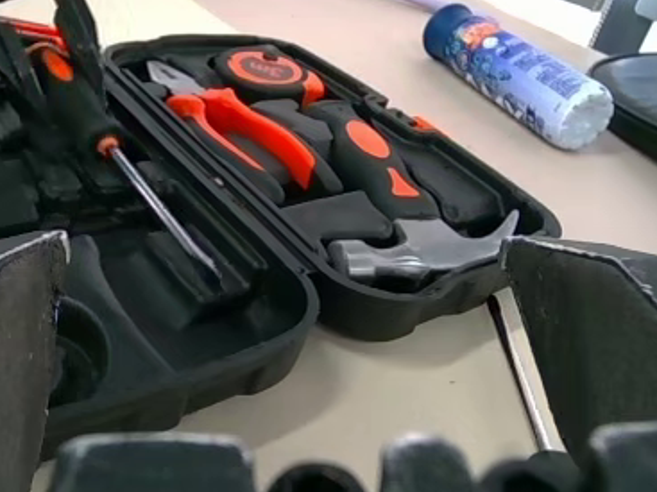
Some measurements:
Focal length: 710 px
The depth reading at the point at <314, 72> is 43.8 cm.
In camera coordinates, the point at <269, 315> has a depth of 25.3 cm.
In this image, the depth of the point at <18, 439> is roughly 7.4 cm.
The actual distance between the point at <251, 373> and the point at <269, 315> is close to 3.9 cm.
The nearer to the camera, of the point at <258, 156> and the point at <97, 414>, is the point at <97, 414>.
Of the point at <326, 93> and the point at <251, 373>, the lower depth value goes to the point at <251, 373>.
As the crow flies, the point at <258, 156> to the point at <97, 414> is 18.2 cm.
